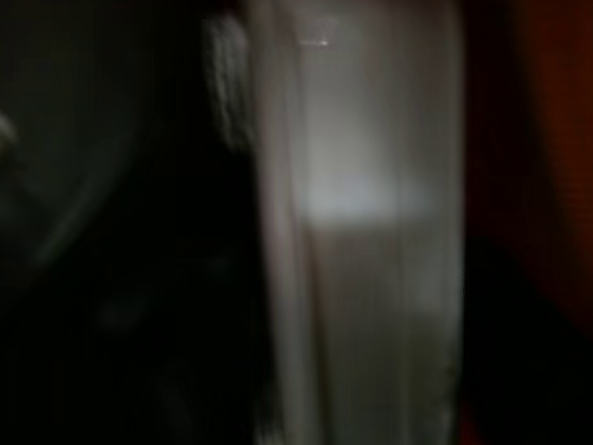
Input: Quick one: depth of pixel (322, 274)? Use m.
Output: ~0.057m
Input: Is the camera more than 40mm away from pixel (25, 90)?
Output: Yes
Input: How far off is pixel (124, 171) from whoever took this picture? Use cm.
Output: ~7.2cm
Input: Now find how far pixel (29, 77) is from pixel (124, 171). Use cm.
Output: ~3.8cm
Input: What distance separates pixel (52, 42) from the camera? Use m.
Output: ~0.071m
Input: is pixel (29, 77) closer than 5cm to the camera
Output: No
